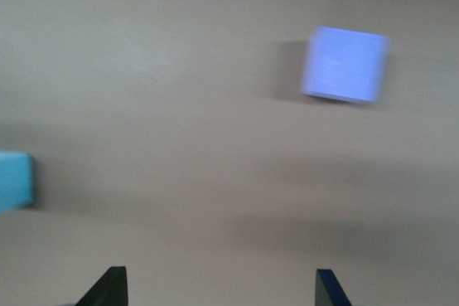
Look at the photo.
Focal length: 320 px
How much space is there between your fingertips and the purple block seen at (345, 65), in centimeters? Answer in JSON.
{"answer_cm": 22.4}
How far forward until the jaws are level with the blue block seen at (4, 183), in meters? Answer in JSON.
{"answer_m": 0.197}
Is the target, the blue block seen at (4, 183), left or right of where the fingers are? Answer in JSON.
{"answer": "left"}
